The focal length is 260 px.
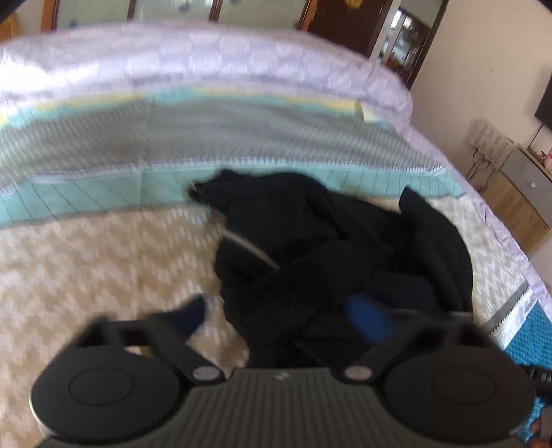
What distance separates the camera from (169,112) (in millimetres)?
407

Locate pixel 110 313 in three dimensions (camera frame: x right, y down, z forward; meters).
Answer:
(-0.141, 0.063, 0.171)

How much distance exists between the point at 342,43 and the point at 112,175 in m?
2.27

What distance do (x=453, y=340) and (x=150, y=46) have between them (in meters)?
0.88

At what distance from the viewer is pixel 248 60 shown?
640 mm

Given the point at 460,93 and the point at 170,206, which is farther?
the point at 460,93

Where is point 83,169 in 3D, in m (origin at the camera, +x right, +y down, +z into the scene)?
(-0.268, -0.091, 0.262)

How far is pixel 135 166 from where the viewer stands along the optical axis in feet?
0.96

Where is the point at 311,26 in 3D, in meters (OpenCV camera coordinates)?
(0.240, -1.688, 1.527)

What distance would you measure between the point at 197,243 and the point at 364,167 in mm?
331

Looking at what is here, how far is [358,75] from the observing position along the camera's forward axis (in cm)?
76.1

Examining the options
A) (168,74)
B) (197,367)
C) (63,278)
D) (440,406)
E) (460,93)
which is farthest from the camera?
(460,93)

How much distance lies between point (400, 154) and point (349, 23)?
1965 mm

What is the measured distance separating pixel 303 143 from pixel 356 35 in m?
2.13

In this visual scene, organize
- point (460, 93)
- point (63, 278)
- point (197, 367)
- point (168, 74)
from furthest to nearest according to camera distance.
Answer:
point (460, 93) → point (168, 74) → point (63, 278) → point (197, 367)

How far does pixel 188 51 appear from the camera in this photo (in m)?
0.57

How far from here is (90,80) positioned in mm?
461

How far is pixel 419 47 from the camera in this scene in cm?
149.5

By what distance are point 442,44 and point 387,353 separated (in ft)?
7.37

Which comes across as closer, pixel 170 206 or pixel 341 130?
pixel 170 206

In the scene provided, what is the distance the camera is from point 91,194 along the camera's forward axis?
0.793 feet

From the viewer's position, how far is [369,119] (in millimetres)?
619

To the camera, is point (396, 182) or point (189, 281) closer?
point (189, 281)
